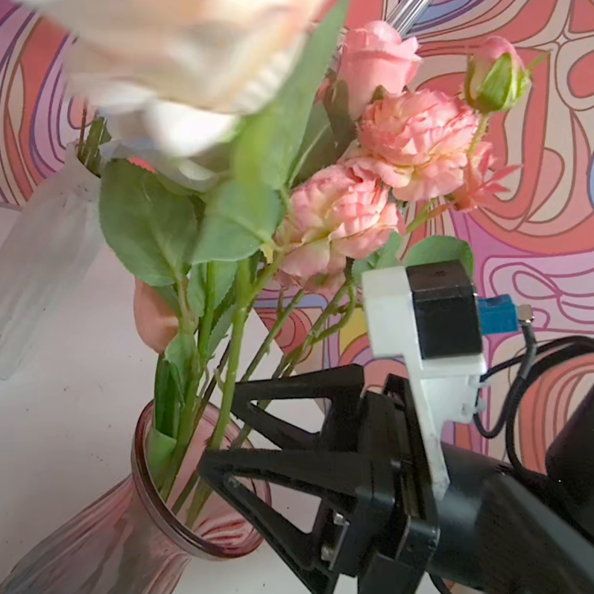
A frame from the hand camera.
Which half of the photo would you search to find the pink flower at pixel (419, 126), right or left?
Right
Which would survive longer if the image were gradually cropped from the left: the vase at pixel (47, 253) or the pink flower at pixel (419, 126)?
The pink flower
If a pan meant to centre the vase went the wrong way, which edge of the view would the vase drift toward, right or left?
Left
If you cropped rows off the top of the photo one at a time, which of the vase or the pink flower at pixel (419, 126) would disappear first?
The pink flower
